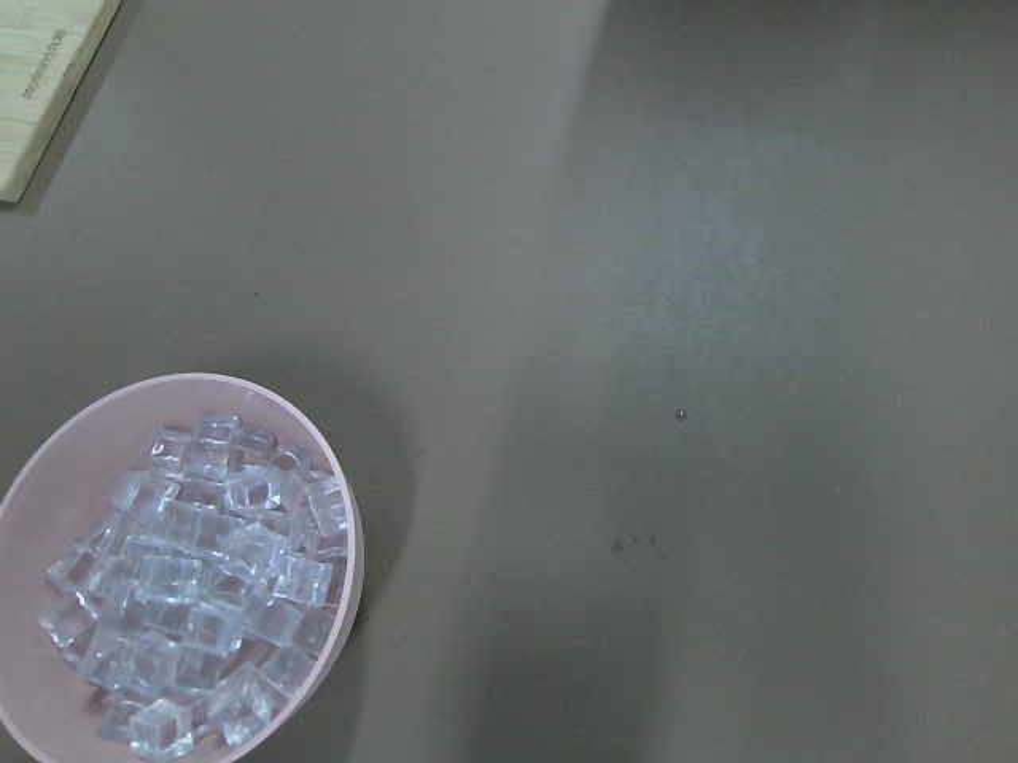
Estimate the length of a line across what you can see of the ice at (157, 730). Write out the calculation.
True size ≈ 2.8 cm
Opposite edges: (131, 733), (189, 727)
Apparent size = √((189 − 131)² + (733 − 727)²) = 58 px
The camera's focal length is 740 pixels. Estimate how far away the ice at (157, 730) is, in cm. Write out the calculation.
Depth = focal length × true size ÷ apparent size = 740 × 2.8 ÷ 58 = 35.7 cm
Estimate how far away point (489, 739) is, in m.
0.403
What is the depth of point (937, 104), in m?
0.496
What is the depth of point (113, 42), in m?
0.624
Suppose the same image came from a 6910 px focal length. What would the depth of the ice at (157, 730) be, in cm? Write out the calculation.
Depth = focal length × true size ÷ apparent size = 6910 × 2.8 ÷ 58 = 333.6 cm
